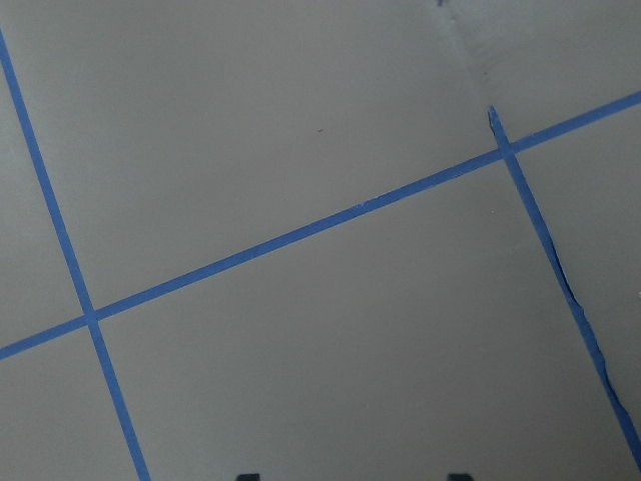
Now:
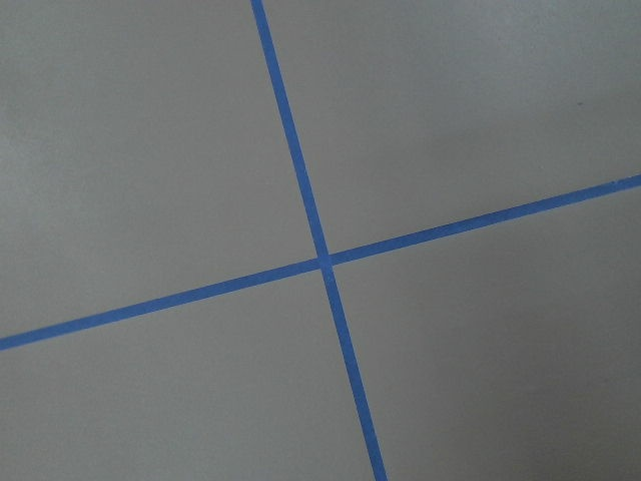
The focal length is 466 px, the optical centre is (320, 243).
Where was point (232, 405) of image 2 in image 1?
[22, 460]
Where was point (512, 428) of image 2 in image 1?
[280, 460]
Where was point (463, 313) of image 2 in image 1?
[224, 352]
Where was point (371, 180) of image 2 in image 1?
[127, 234]
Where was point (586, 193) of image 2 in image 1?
[335, 219]
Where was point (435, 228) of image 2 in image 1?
[191, 273]
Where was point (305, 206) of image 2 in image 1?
[70, 267]
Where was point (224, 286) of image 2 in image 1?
[5, 350]
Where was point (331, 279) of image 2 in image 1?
[97, 334]
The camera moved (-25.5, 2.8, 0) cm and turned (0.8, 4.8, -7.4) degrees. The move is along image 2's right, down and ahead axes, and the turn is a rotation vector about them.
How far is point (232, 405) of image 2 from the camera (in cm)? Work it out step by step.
Match in image 1: (22, 460)
Lens distortion: small
Without the rotation = (22, 460) rotated by (-0.8, -4.8, 7.4) degrees = (-67, 436)
Parallax in x = -67 - 232 = -299 px
Pixels from centre = -67 - 320 = -387 px
Depth = (focal length · move right - pixels from centre · move ahead) / parallax = (466 · (-25.5) - (-387) · 0) / (-299) = (-11883 - 0) / (-299) = -11883 / (-299) = 39.7 cm
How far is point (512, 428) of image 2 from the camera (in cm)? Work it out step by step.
Match in image 1: (280, 460)
Lens distortion: small
Without the rotation = (280, 460) rotated by (-0.8, -4.8, 7.4) degrees = (211, 461)
Parallax in x = 211 - 512 = -301 px
Pixels from centre = 211 - 320 = -109 px
Depth = (focal length · move right - pixels from centre · move ahead) / parallax = (466 · (-25.5) - (-109) · 0) / (-301) = (-11883 - 0) / (-301) = -11883 / (-301) = 39.5 cm
